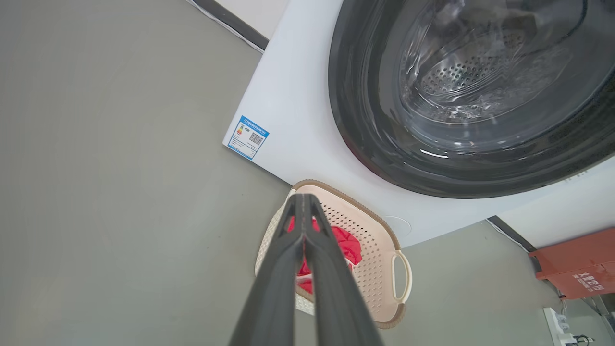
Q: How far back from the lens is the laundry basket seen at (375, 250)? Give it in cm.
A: Depth: 54.2 centimetres.
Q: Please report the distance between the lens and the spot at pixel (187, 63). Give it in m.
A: I'd estimate 0.645 metres.
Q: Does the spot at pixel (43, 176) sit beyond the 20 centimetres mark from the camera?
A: yes
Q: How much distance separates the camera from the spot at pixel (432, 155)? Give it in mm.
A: Somewhere near 451 millimetres.
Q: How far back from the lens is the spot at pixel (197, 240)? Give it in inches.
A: 17.2 inches, roughly.
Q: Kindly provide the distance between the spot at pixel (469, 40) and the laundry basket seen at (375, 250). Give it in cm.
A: About 44.5 centimetres, straight-line.
